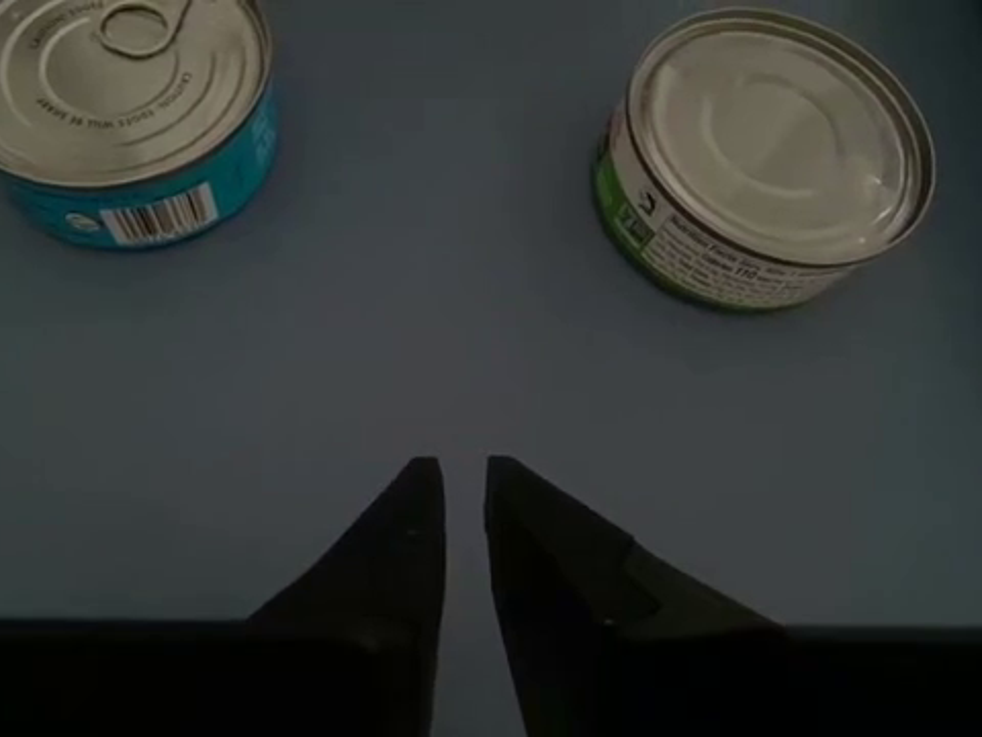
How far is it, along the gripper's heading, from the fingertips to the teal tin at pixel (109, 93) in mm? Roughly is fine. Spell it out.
Ninety millimetres.
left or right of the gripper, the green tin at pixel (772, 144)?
Right.
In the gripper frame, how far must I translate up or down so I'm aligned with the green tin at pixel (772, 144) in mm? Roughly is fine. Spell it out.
Fifty-one millimetres up.
